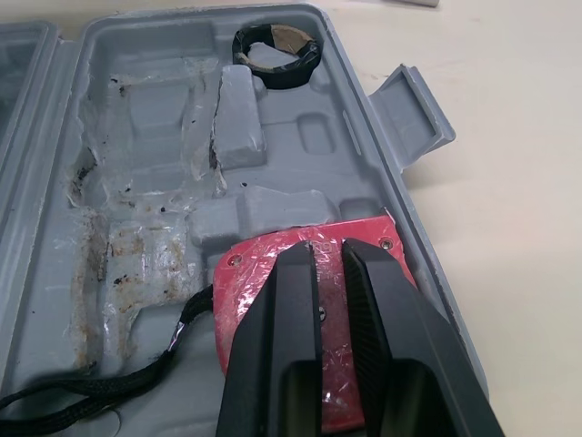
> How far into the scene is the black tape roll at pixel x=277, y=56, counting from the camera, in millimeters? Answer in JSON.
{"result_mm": 182}
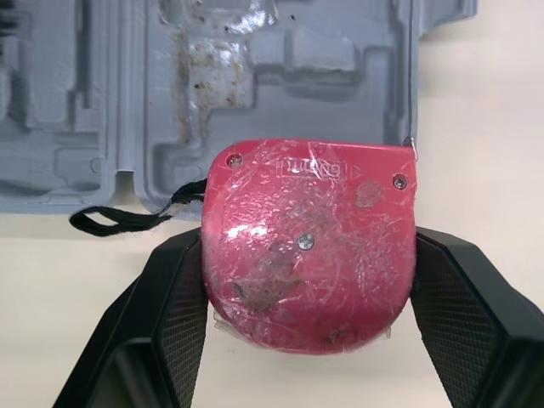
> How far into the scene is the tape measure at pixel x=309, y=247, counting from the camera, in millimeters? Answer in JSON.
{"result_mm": 84}
